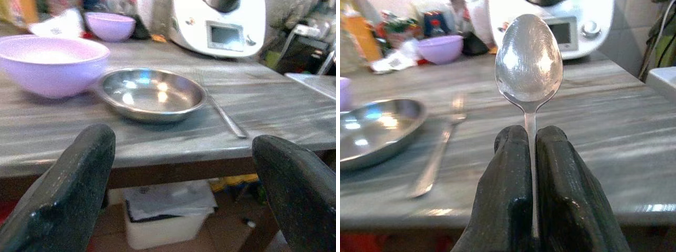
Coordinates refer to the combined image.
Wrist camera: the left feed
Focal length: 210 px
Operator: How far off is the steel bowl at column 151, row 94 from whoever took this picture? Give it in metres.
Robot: 0.346 m
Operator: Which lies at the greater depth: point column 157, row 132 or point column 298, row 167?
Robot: Point column 157, row 132
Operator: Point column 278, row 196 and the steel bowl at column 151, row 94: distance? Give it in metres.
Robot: 0.287 m
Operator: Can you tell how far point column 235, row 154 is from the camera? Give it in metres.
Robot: 0.278 m
